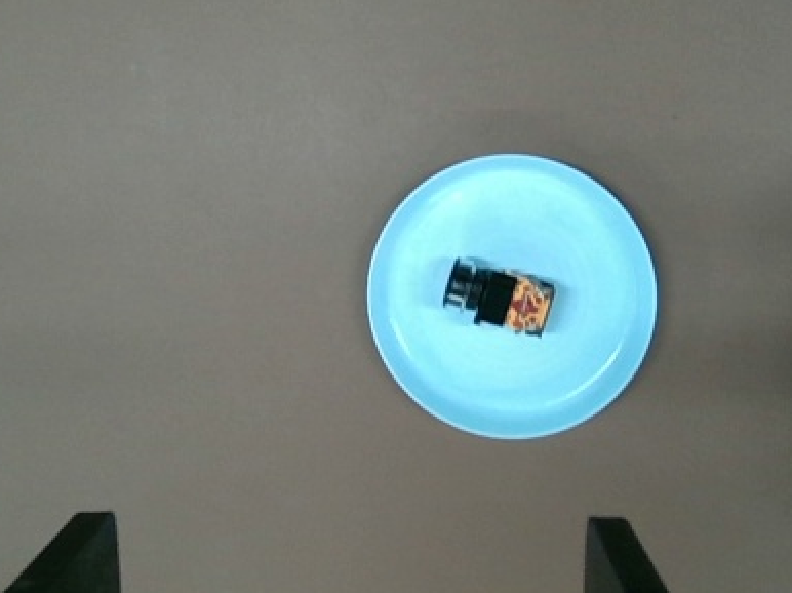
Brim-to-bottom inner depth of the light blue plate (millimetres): 12
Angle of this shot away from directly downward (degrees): 14
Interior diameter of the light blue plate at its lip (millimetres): 174
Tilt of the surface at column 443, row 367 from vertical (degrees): 82
